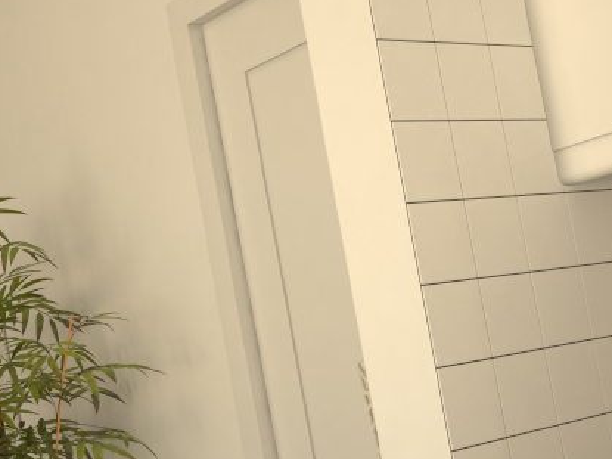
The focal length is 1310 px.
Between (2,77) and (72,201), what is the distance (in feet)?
1.50

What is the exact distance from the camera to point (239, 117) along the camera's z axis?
2770 millimetres

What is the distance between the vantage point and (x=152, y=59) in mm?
2947

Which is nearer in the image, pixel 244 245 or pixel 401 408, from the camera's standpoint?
pixel 401 408

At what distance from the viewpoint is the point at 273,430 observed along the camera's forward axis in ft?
9.01

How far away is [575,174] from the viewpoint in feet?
5.49

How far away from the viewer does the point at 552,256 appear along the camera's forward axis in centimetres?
166

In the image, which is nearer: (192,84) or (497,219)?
(497,219)

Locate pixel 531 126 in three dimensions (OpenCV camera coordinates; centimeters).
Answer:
(29, -13, 168)

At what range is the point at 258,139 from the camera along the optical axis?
8.98 ft

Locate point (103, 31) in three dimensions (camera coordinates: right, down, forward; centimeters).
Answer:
(-47, -46, 309)

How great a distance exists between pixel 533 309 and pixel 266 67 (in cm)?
123

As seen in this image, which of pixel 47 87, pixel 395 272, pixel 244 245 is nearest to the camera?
pixel 395 272

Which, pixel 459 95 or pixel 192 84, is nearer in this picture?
pixel 459 95

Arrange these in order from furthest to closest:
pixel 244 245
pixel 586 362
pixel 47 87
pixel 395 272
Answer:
pixel 47 87 > pixel 244 245 > pixel 586 362 > pixel 395 272

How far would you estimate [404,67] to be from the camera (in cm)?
155

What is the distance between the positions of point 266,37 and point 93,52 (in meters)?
0.61

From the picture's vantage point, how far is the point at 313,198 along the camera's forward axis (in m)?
2.62

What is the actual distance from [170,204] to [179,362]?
0.36 meters

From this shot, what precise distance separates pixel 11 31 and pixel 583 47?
211 cm

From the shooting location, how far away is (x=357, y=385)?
255 cm

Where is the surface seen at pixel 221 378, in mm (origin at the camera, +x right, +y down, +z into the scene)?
(-183, 324, 2828)

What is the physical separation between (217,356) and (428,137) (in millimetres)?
1381
